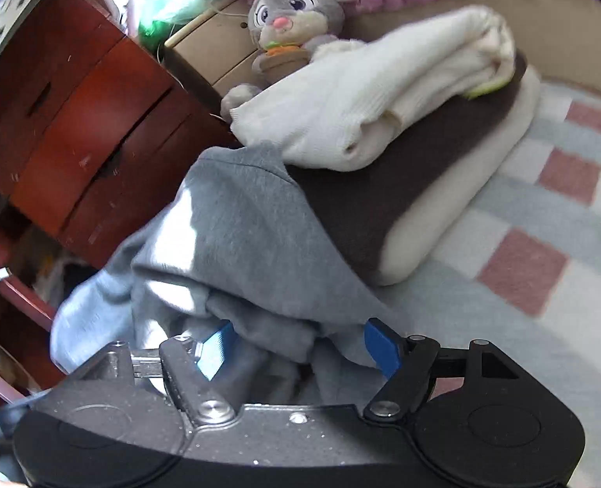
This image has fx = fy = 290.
Which has the larger depth value, pixel 172,371 or pixel 484,47?
Pixel 484,47.
Which is further into the scene, pixel 81,129 or pixel 533,279?
Pixel 81,129.
How far is pixel 165,123 from where the picture was taken? Roughly is fine.
Approx. 17 inches.
Work out how far pixel 193,108 is from the camera's viewpoint. Roughly is fine.
Approx. 17 inches.
Let me check the distance from pixel 484,47 to pixel 165,123. Roughly is fine.
Approx. 19 inches.
